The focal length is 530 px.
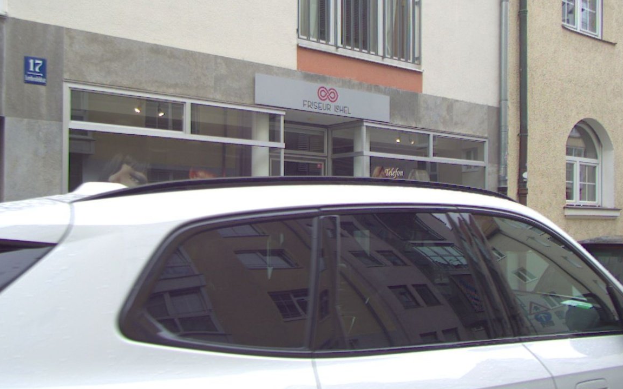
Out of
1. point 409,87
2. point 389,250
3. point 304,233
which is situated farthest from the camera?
point 409,87

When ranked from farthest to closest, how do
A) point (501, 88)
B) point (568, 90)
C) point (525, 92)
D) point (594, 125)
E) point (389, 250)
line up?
point (594, 125) > point (568, 90) > point (525, 92) > point (501, 88) > point (389, 250)

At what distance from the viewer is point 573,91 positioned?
35.0ft

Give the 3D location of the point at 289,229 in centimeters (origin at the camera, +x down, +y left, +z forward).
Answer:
(10, 6, 148)

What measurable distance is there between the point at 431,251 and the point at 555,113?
31.1 ft

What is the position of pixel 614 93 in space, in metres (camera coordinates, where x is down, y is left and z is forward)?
(-1.92, -6.08, 11.63)

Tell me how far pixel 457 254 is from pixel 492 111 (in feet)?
26.1

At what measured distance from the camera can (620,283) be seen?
241 centimetres

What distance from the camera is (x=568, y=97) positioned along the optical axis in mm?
10549

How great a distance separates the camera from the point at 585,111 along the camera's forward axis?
10.9 meters

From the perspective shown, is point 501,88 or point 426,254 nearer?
point 426,254

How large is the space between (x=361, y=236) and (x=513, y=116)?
8598mm

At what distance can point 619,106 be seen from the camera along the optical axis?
11705 millimetres

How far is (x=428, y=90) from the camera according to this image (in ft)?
27.0

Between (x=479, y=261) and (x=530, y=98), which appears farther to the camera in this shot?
(x=530, y=98)

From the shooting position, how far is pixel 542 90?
10029 mm

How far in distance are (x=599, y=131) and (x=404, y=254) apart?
437 inches

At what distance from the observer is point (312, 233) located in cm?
148

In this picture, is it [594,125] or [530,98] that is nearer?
[530,98]

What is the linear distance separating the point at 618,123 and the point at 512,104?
3543 millimetres

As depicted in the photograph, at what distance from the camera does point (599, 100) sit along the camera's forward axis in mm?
11237

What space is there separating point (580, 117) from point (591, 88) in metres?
0.54

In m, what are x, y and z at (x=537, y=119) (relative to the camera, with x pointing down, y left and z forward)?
(-1.24, -3.95, 9.93)
